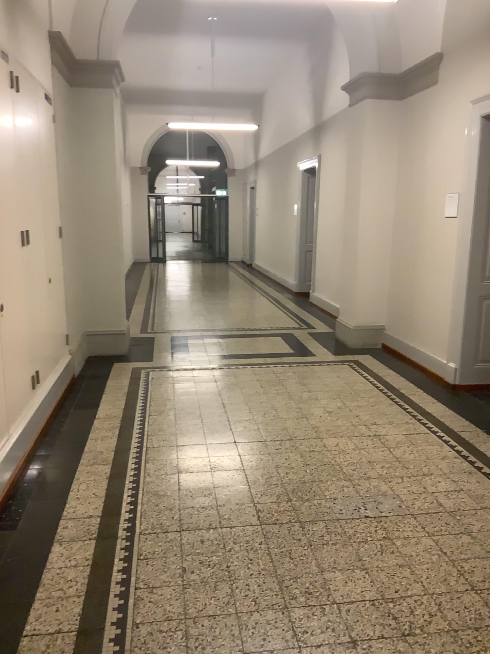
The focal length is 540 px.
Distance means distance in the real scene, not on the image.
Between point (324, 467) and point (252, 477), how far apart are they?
466mm

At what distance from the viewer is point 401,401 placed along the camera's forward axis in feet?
14.8

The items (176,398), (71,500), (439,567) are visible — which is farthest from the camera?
(176,398)

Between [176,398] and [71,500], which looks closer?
[71,500]

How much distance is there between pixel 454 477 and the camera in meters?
3.22

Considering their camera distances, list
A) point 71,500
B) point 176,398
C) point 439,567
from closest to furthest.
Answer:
point 439,567 → point 71,500 → point 176,398

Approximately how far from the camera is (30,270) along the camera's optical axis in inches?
142

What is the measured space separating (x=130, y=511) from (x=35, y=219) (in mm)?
2142

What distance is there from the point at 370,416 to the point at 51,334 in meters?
2.62

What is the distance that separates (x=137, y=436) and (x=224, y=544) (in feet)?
4.55

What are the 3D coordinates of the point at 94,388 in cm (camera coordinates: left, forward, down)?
(129, 468, 59)

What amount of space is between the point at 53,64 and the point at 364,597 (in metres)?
4.68

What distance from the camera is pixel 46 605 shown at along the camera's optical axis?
214cm

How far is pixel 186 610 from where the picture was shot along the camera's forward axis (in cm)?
213

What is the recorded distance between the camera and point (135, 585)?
2.28 meters

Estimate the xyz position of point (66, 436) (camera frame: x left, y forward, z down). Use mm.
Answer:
(1217, 3723, 802)

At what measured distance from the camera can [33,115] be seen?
383 centimetres

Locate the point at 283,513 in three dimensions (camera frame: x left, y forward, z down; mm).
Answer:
(-205, 2828, 1008)

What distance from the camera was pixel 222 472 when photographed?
10.7 ft

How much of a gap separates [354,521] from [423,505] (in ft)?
1.40

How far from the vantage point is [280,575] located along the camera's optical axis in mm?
2346
